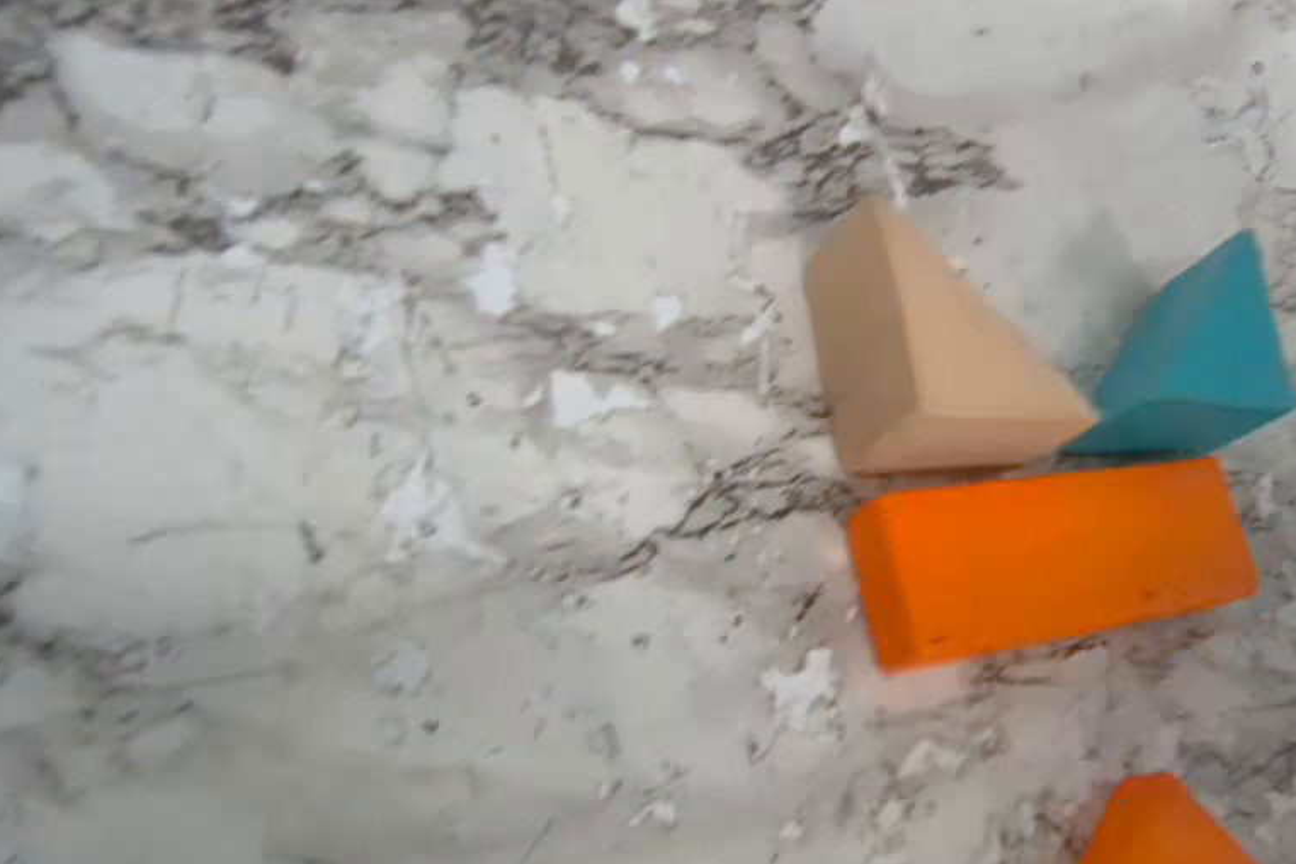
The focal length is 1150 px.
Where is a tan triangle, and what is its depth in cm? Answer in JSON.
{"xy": [949, 397], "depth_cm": 19.5}
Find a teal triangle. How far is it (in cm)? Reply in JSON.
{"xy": [1199, 381], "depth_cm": 22.5}
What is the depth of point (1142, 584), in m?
0.22
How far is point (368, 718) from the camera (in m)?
0.17
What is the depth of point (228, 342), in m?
0.17
